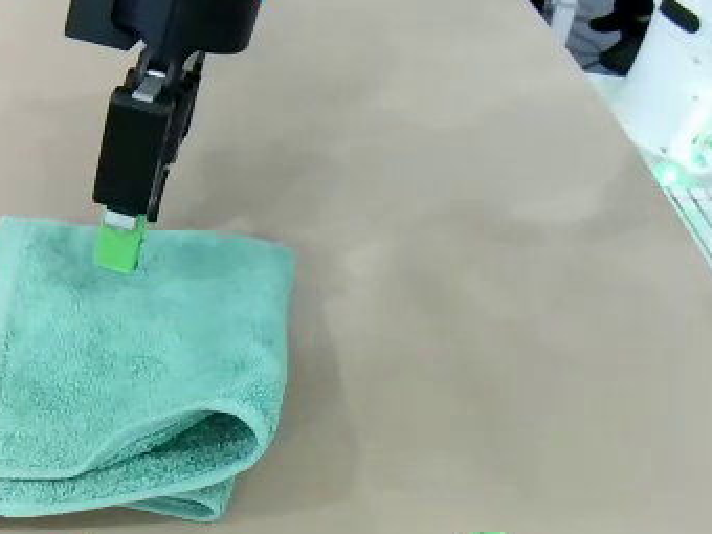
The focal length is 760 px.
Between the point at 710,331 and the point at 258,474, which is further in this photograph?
the point at 710,331

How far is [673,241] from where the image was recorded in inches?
20.98

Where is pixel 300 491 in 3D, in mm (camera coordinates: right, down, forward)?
(-26, 106, 349)

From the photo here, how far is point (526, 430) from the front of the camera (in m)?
0.393

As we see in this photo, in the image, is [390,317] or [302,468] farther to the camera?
[390,317]

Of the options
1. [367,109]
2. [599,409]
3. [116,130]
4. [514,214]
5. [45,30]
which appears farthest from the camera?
[45,30]

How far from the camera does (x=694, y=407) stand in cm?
42.0

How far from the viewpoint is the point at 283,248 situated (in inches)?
17.12

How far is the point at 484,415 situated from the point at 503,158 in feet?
0.804

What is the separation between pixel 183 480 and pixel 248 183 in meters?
0.239

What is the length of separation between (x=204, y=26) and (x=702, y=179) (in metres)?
0.696

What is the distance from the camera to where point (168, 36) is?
334mm

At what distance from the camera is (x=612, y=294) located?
480mm

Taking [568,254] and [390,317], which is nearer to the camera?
[390,317]

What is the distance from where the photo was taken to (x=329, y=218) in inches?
19.52

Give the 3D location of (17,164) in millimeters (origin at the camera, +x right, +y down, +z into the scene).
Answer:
(-239, -79, 506)

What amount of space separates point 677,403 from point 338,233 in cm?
23.5

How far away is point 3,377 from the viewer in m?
0.364

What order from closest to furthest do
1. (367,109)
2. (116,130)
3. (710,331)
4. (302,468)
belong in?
(116,130) → (302,468) → (710,331) → (367,109)

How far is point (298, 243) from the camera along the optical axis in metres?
0.475

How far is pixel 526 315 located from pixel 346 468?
15.9 centimetres

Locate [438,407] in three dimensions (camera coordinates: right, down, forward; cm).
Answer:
(4.4, 7.3, 39.6)

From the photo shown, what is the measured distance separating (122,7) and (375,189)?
0.769ft
